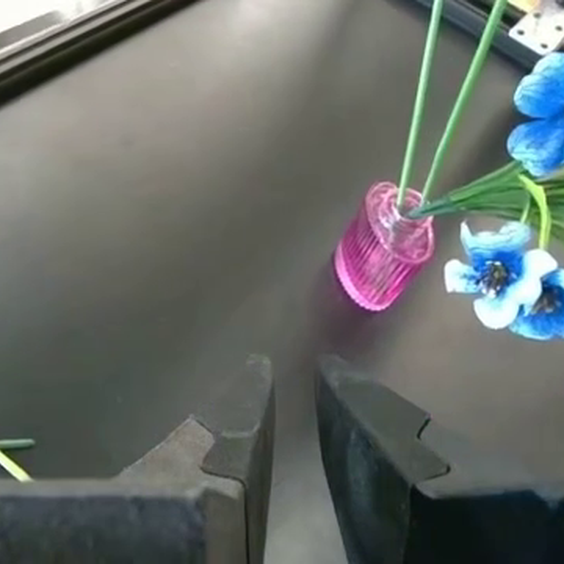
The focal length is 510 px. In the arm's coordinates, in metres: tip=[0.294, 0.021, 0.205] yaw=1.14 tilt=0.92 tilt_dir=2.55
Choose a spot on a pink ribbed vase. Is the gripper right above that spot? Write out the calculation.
Pink ribbed vase: at (383, 249)
Spot straight below the gripper: (192, 514)
Error right in the image ≈ 0.107 m
Error up in the image ≈ 0.152 m
Image right, in the arm's axes = (cos(yaw), sin(yaw)) = (cos(1.14), sin(1.14)) = (0.418, 0.909)
Image up, in the arm's axes = (-sin(yaw), cos(yaw)) = (-0.909, 0.418)
Move = error right × image right + error up × image up = 0.107 × (0.418, 0.909) + 0.152 × (-0.909, 0.418) = (-0.093, 0.161) m
Target = tip + move = (0.294, 0.021) + (-0.093, 0.161) = (0.201, 0.182) m
Distance to move = √((-0.093)² + 0.161²) = 0.186 m
Lined up (within 0.02 m)? 0.186 ≥ 0.02, so no
